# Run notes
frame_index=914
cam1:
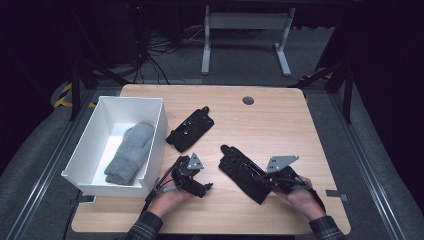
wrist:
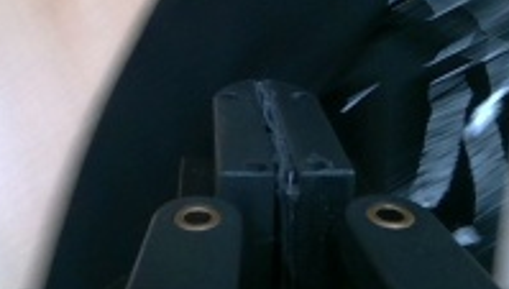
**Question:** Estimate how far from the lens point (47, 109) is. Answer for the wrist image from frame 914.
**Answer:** about 139 mm

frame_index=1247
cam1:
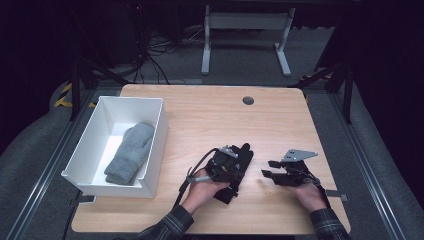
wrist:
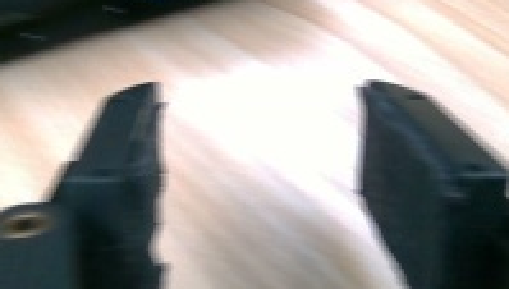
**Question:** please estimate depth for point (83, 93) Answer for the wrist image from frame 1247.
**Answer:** about 141 mm

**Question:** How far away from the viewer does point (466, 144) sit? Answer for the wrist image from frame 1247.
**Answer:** about 78 mm

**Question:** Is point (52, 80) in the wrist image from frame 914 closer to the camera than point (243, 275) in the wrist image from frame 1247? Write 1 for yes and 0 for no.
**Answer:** 0

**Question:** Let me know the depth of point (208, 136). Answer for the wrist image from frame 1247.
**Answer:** about 135 mm

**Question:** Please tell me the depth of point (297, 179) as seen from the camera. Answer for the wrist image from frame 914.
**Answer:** about 77 mm

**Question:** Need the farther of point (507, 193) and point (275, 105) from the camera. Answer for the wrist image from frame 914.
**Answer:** point (507, 193)

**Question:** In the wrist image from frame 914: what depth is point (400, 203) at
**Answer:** about 76 mm

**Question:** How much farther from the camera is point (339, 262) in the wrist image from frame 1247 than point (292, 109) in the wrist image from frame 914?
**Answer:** 28 mm

